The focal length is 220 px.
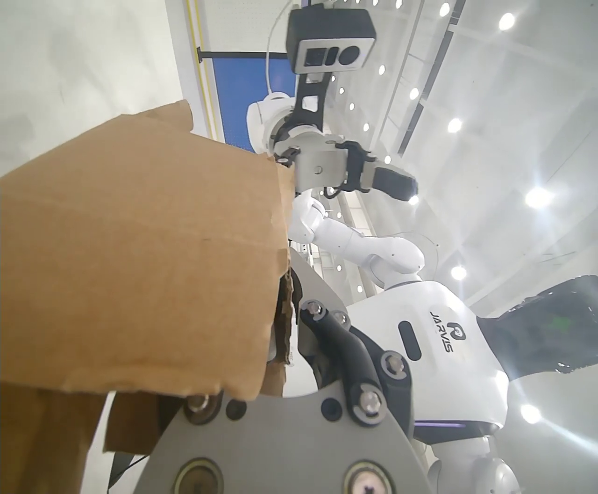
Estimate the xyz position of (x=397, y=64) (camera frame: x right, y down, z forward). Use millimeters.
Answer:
(2555, -4287, 4856)

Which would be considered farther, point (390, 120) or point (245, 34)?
point (390, 120)

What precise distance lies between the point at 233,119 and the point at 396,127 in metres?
4.456

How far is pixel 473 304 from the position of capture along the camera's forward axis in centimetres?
373.8

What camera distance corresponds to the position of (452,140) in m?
4.145

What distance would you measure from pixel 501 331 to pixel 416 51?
20.848 ft

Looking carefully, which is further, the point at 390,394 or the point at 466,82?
the point at 466,82

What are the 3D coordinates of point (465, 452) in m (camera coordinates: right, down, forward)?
(0.298, 0.333, 0.333)

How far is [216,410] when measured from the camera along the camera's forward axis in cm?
5.5

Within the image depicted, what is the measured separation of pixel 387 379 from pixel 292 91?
10.582 feet

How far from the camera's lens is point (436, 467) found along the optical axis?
0.360m

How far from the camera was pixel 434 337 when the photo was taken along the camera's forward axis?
371 mm

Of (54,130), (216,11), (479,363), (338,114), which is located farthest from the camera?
(338,114)

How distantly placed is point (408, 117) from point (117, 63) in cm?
630.3

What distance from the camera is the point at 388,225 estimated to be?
563.5cm

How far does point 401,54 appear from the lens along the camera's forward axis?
4.697m

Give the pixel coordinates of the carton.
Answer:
(139, 243)

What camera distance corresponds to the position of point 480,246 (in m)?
3.815
